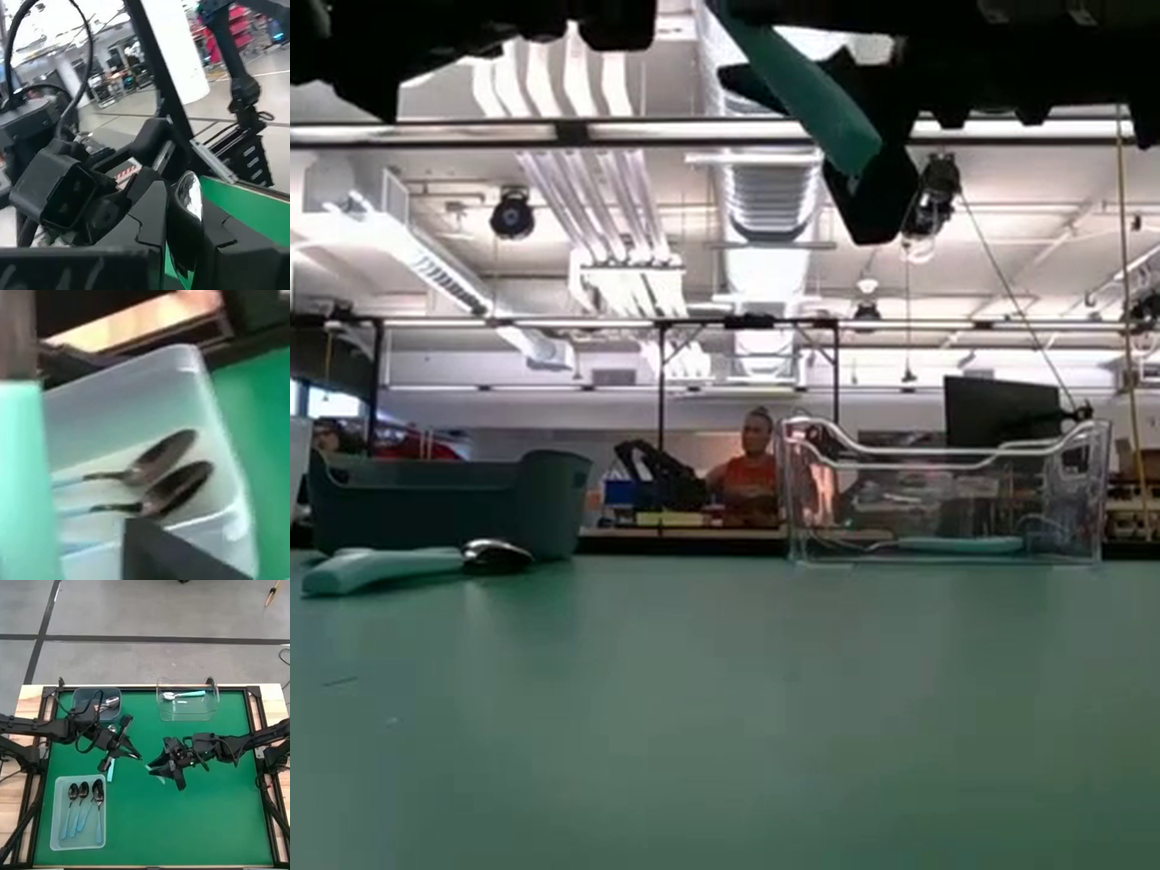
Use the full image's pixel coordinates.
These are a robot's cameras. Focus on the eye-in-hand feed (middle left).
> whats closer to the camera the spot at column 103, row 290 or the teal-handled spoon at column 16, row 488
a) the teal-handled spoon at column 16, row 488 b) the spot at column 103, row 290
a) the teal-handled spoon at column 16, row 488
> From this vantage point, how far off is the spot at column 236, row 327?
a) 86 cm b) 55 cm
b) 55 cm
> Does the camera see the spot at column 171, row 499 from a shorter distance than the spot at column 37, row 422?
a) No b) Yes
a) No
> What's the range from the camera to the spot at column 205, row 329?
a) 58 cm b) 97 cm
a) 58 cm
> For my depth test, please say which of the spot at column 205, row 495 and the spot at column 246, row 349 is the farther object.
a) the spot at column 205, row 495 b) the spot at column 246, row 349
b) the spot at column 246, row 349
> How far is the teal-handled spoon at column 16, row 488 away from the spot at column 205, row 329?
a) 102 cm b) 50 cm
b) 50 cm
